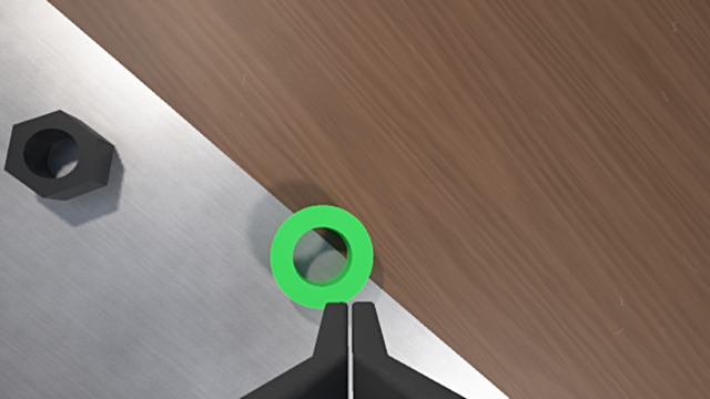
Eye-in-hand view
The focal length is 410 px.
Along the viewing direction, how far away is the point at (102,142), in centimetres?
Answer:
~21.2 cm
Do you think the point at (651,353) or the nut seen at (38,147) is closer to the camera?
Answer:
The nut seen at (38,147)
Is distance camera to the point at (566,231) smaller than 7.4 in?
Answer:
Nope
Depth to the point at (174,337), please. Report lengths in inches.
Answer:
~8.8 in
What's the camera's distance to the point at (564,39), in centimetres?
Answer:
~27.6 cm
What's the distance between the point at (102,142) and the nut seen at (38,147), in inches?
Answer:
~1.3 in
